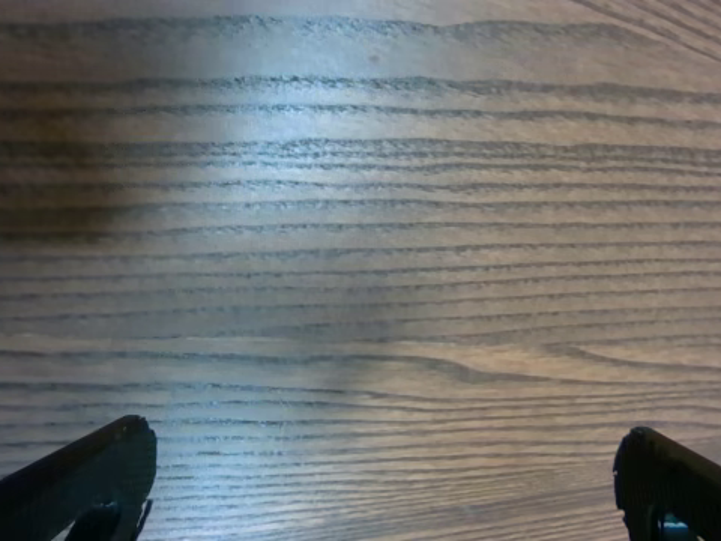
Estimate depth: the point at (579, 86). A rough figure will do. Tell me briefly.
The point at (579, 86) sits about 165 millimeters away.

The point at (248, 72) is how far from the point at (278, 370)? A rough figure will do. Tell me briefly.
Around 88 millimeters.

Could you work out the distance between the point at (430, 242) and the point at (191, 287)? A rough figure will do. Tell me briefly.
Best guess: 75 millimeters.

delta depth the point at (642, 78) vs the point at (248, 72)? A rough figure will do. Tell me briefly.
It's 42 millimeters farther away.

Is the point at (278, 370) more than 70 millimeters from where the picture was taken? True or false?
True.

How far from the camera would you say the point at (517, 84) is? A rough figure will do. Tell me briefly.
It's about 157 millimeters away.

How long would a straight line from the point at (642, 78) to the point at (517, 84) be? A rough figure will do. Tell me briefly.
I'd say 55 millimeters.

